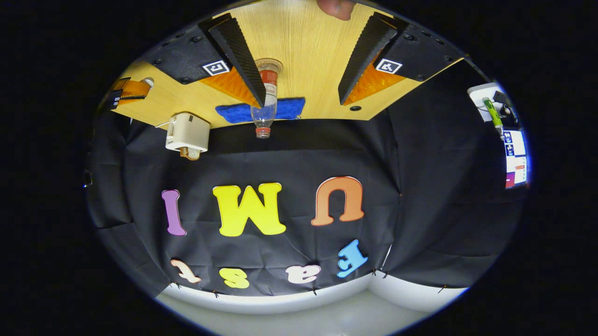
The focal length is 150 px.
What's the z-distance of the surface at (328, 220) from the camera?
698 millimetres
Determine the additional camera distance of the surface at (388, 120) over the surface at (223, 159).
123 millimetres
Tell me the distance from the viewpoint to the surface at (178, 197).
557 millimetres
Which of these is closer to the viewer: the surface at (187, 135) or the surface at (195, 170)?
The surface at (187, 135)
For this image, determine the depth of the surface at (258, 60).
243 millimetres
